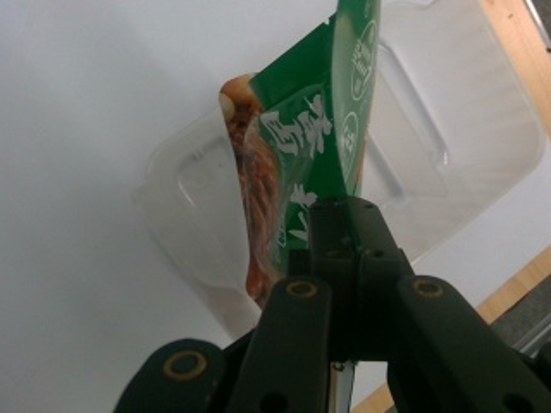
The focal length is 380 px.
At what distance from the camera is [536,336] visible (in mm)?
1109

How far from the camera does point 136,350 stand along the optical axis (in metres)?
0.298

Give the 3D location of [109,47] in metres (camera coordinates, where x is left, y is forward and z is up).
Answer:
(0.118, 0.278, 0.114)

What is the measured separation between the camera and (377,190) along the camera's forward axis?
315mm

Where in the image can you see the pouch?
[309, 172]

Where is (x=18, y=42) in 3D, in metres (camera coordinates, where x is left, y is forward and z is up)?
(0.175, 0.270, 0.113)

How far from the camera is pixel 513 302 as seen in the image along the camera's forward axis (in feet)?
1.144

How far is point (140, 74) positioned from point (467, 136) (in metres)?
0.262

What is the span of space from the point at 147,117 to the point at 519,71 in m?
0.344

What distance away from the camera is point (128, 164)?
0.940ft

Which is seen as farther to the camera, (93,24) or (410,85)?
(410,85)

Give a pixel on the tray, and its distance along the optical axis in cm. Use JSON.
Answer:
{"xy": [460, 129], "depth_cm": 30.1}

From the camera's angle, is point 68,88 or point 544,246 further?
point 544,246

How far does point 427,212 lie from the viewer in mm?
321

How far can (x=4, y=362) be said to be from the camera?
28.7 cm

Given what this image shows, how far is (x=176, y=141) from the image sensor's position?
0.289 meters

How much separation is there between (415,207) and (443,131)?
69mm

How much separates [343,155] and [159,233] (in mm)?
209
